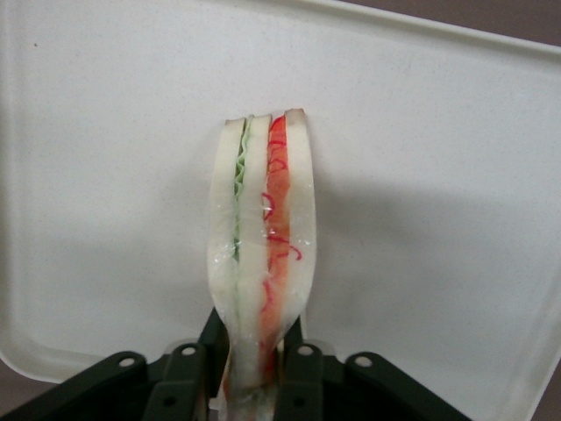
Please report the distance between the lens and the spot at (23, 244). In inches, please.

roughly 8.7 inches

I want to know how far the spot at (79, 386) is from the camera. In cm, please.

roughly 9.8 centimetres

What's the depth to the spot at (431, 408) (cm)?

roughly 8.9 centimetres

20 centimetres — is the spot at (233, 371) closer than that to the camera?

yes

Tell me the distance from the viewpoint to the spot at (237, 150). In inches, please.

roughly 6.4 inches

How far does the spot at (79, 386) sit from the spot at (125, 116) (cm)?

roughly 15.1 centimetres

